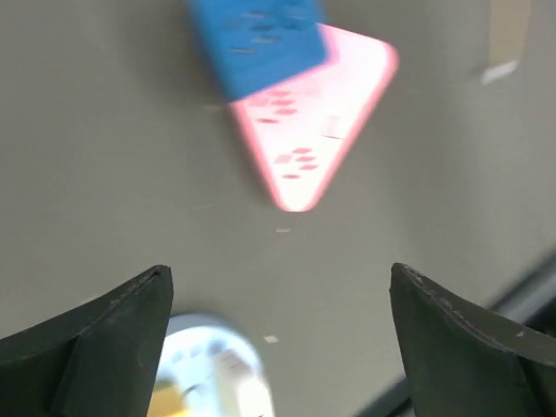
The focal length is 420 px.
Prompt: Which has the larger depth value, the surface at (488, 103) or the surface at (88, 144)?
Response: the surface at (488, 103)

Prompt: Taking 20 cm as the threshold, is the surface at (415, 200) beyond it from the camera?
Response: yep

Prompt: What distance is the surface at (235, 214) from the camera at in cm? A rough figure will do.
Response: 31 cm

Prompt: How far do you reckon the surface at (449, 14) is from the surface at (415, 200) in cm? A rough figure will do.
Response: 17 cm

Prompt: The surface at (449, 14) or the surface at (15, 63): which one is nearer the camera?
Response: the surface at (15, 63)

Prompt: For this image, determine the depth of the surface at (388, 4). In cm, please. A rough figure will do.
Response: 35 cm

